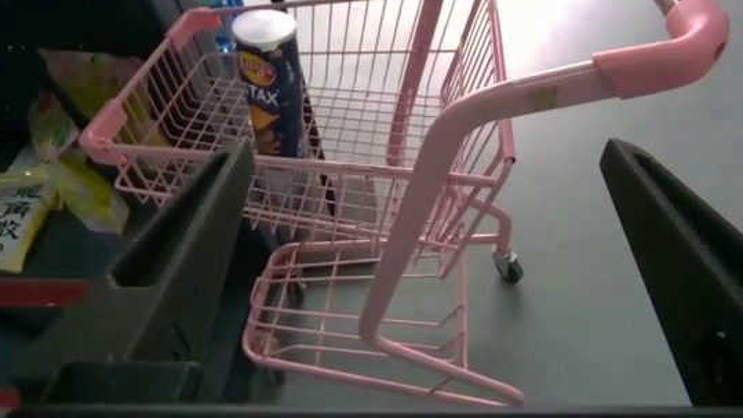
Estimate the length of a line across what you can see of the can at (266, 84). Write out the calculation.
Real size ≈ 6.8 cm
Edge pixels: (246, 86), (301, 81)
Size in the image = √((301 − 246)² + (86 − 81)²) = 55 px
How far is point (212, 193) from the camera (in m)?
0.098
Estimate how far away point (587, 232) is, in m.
1.229
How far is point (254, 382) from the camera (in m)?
0.991
